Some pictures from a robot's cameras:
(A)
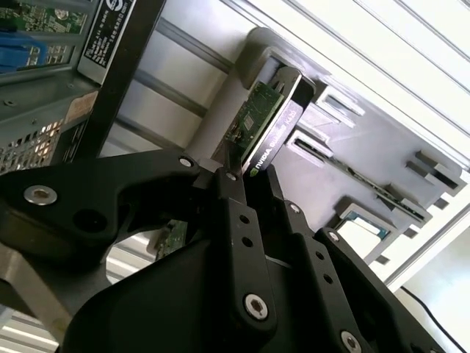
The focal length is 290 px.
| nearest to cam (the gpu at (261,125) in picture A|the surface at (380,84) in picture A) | the gpu at (261,125) in picture A |
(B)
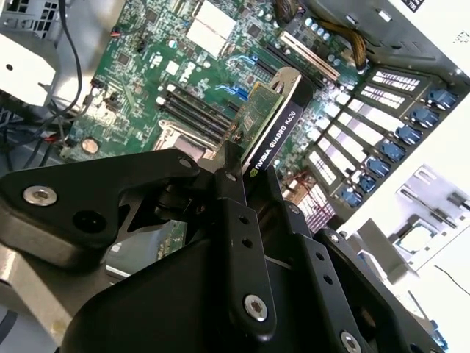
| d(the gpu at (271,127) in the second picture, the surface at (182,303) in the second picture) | 8.8 cm |
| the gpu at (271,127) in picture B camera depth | 13.2 cm |
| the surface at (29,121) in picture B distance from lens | 36.8 cm |
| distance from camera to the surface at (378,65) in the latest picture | 35.4 cm |
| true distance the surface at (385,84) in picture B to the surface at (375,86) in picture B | 1.4 cm |
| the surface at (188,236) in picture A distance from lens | 10.9 cm |
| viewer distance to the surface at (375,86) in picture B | 33.9 cm |
